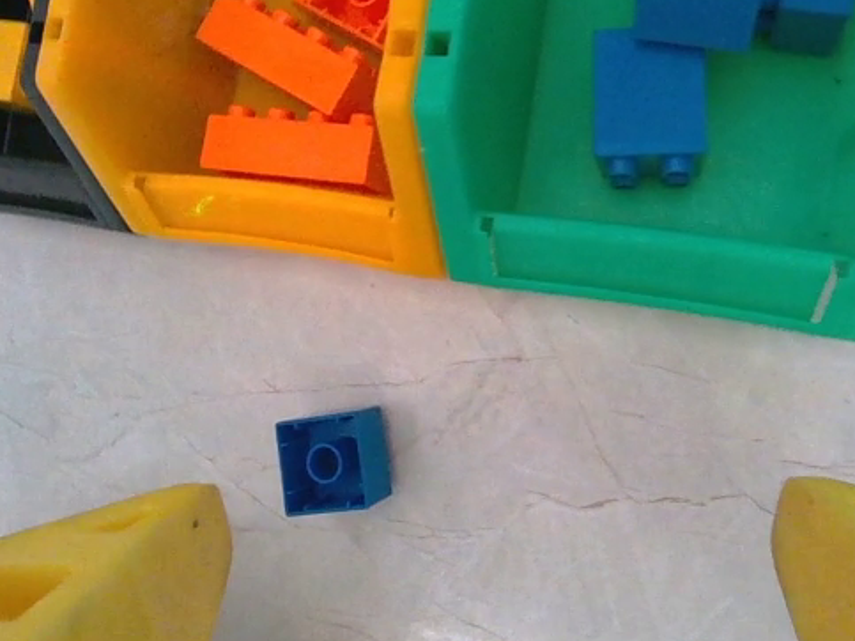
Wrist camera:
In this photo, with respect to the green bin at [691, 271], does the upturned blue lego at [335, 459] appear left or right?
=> left
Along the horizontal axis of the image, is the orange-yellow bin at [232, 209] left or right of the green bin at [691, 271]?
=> left
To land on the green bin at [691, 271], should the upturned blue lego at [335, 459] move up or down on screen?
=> up
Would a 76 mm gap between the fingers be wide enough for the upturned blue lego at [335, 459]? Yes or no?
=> yes
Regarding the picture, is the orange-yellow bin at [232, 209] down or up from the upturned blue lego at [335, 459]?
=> up
